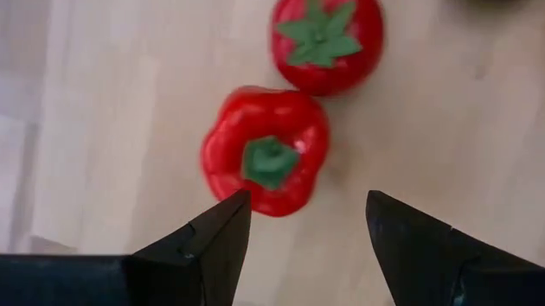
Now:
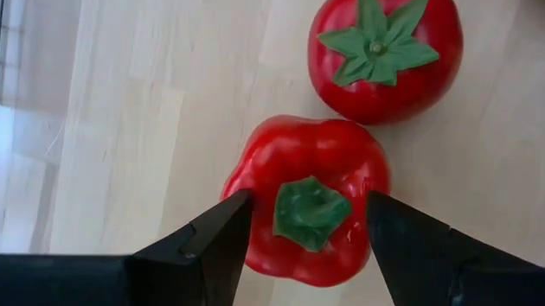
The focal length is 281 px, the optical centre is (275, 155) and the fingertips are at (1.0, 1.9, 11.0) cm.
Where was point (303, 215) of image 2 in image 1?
[263, 164]
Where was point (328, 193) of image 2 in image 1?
[282, 147]
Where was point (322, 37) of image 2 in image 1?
[278, 26]
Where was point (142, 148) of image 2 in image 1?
[120, 108]
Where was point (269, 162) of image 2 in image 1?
[239, 124]
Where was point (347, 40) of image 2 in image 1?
[297, 29]
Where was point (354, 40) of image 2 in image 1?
[302, 30]
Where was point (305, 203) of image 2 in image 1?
[265, 155]
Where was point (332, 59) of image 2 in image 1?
[286, 44]
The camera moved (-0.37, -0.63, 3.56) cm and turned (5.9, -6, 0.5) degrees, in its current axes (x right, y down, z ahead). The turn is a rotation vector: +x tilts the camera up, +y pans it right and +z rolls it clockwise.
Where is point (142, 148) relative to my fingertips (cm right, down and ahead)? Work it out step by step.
In image 1: (120, 108)
Lens distortion: small
Without the rotation = (120, 108) rotated by (-5.9, 6, -0.5) degrees = (158, 140)
Disparity in x = 158 − 142 = 16 px
Pixels from centre = 158 − 275 = -117 px
Depth = (focal length × move right − pixels from centre × move ahead) / disparity = (281 × (-0.37) − (-117) × 3.56) / 16 = (-103.97 − (-416.52)) / 16 = 312.55 / 16 = 19.5 cm
Right of the camera = (x − centre x) × depth / focal length = (142 − 275) × 19.5 / 281 = -9.2 cm
Down from the camera = (y − centre y) × depth / focal length = (148 − 155) × 19.5 / 281 = -0.5 cm
Offset = (right, down, depth) − fingertips = (-9.2, -0.5, 19.5) − (1.0, 1.9, 11.0) = (-10.2, -2.4, 8.5) cm
Between the fingers? no
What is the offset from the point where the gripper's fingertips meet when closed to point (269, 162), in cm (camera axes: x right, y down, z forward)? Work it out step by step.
In image 1: (239, 124)
Lens distortion: small, but there's too little parallax to triangulate reliably
Estimated depth ≈ 10.1 cm
Right of the camera = (x − centre x) × depth / focal length = (269 − 275) × 10.1 / 281 = -0.2 cm
Down from the camera = (y − centre y) × depth / focal length = (162 − 155) × 10.1 / 281 = 0.3 cm
Offset = (right, down, depth) − fingertips = (-0.2, 0.3, 10.1) − (1.0, 1.9, 11.0) = (-1.2, -1.6, -0.9) cm
Between the fingers? no
